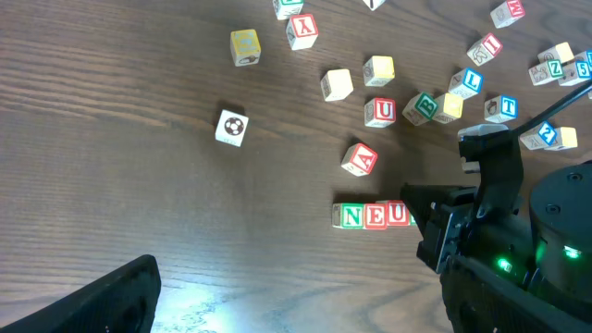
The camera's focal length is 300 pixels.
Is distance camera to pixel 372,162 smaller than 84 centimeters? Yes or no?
yes

